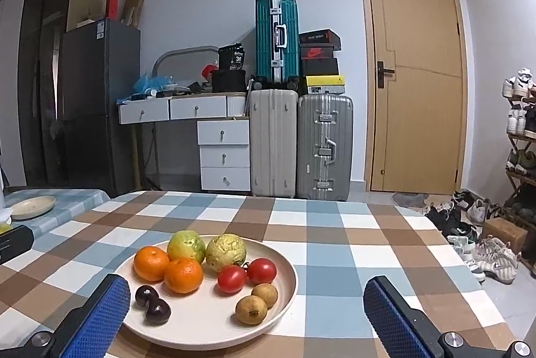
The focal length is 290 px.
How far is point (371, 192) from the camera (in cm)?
238.1
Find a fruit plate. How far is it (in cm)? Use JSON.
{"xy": [201, 322], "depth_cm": 25.7}
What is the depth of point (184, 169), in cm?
252.5
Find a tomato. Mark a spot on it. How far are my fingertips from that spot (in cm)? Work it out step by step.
Where the fingertips would meet: at (249, 279), depth ≈ 12.9 cm
Tomato: at (260, 271), depth ≈ 30.9 cm
Forward = object depth − fingertip depth = 30.9 − 12.9 = 18.0 cm
Right of the fingertips ≈ 1.4 cm
Down from the fingertips ≈ 4.2 cm
Distance = √(forward² + right² + down²) = √(18.0² + 1.4² + 4.2²) = 18.5 cm
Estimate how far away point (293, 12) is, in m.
1.620
